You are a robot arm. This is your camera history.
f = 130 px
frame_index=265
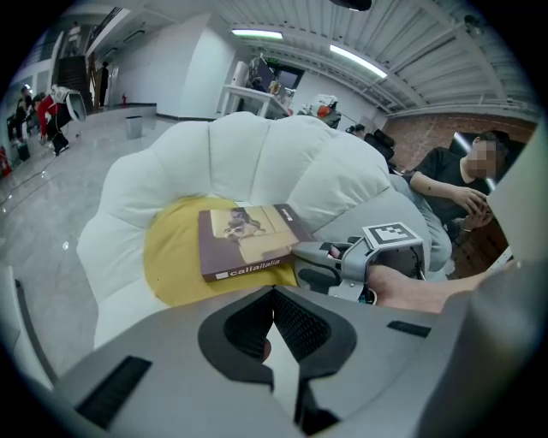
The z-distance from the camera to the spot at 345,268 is 12.5 centimetres.
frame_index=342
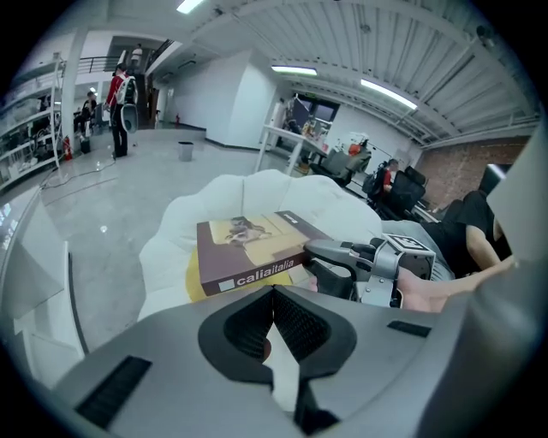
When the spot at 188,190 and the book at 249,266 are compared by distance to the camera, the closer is the book at 249,266.
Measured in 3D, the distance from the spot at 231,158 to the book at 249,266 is 278.7 centimetres.
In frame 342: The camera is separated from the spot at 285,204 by 54.1 centimetres.
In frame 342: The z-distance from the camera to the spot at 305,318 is 6.5 centimetres.
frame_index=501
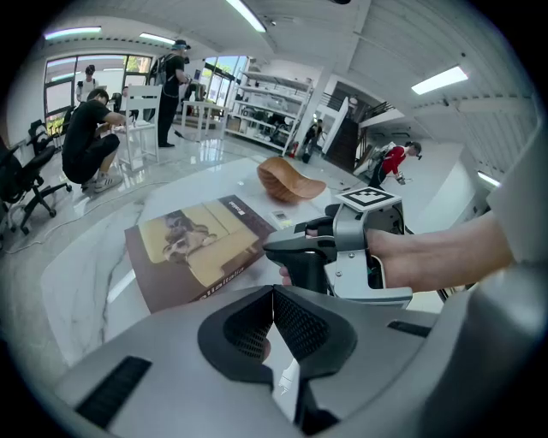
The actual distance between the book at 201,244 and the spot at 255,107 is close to 433.3 centimetres.
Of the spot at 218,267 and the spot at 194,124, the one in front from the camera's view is the spot at 218,267.
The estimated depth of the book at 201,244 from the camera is 18.3 centimetres.
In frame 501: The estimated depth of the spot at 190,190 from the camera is 31.2 centimetres.
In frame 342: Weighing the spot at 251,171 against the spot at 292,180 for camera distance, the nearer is the spot at 292,180.
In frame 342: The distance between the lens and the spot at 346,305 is 6.4 centimetres.
